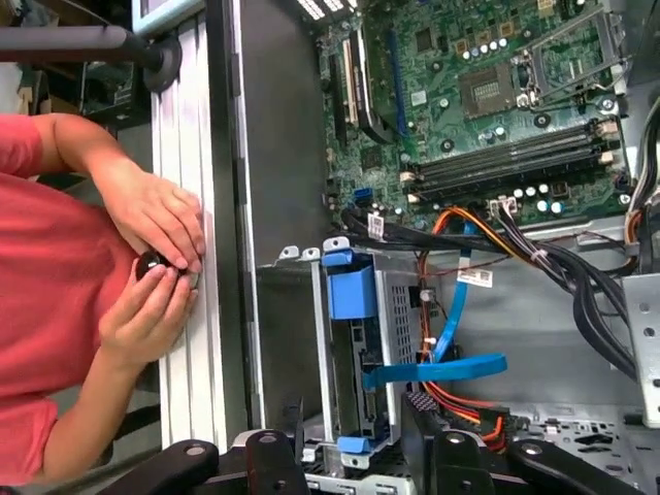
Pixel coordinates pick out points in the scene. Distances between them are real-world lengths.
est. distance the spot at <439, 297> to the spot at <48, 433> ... 60.6 cm
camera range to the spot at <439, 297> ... 34.7 cm
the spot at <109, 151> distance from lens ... 59.3 cm
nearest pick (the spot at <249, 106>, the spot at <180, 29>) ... the spot at <249, 106>
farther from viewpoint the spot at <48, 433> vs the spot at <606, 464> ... the spot at <48, 433>
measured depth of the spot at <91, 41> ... 53.3 cm
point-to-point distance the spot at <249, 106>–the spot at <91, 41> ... 40.0 cm
